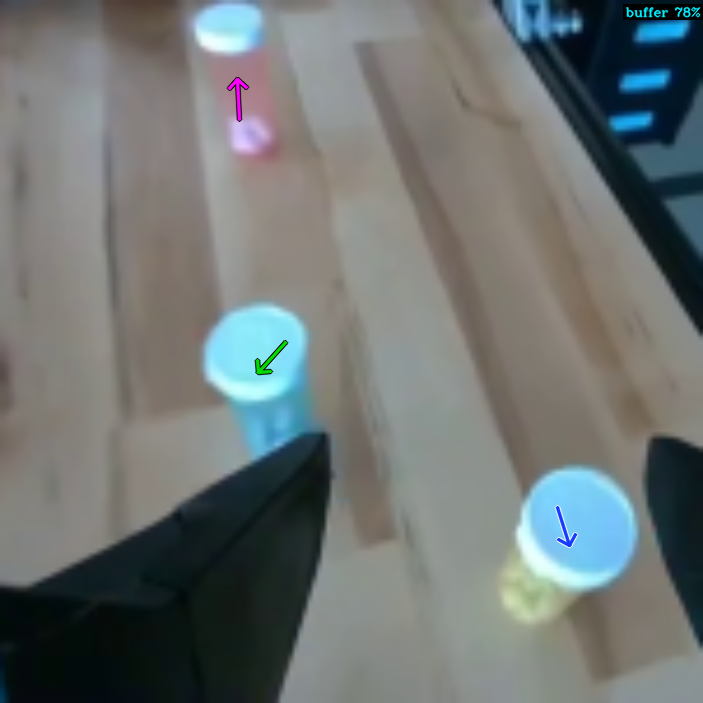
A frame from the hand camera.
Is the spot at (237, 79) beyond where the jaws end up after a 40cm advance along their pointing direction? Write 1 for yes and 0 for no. 0
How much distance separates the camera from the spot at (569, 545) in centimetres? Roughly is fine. 14
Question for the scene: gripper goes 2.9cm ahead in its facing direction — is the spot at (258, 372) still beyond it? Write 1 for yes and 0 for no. 1
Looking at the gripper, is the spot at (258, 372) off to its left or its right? left
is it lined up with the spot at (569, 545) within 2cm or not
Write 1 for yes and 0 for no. 0
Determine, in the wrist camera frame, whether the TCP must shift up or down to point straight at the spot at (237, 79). up
